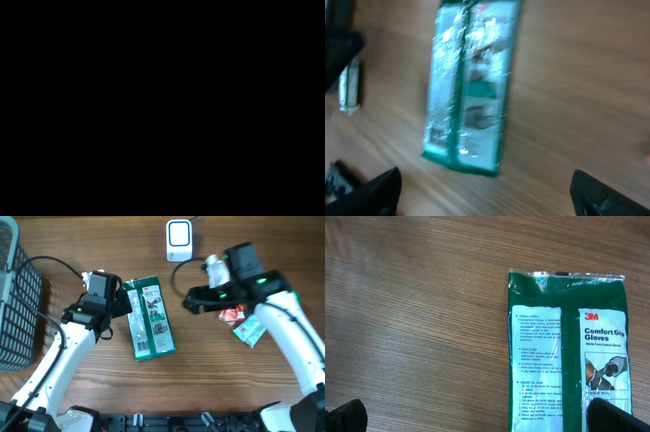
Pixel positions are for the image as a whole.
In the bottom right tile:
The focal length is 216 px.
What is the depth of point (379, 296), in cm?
23.5
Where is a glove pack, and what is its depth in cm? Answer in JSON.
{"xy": [567, 368], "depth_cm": 22.2}
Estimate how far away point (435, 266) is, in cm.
24.3
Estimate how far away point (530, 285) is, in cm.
24.2
